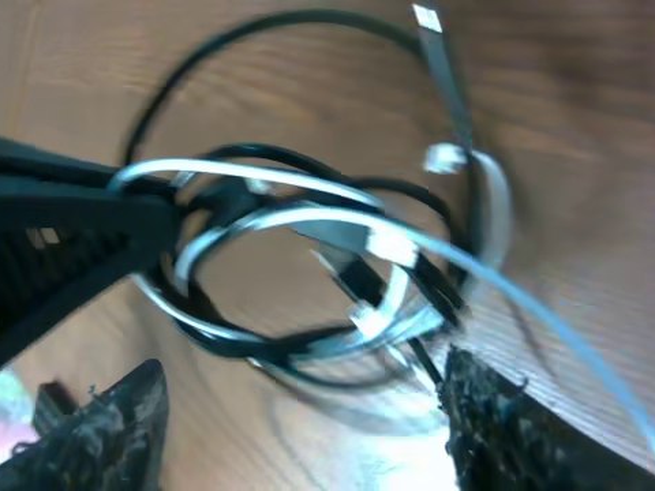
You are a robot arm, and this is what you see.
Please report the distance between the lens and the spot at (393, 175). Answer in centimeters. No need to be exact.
29 centimetres

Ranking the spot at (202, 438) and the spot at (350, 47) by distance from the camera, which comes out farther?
The spot at (202, 438)

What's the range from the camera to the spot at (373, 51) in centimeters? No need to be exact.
31 centimetres

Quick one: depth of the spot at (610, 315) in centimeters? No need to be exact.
22 centimetres

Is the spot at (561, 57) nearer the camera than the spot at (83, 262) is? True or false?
False

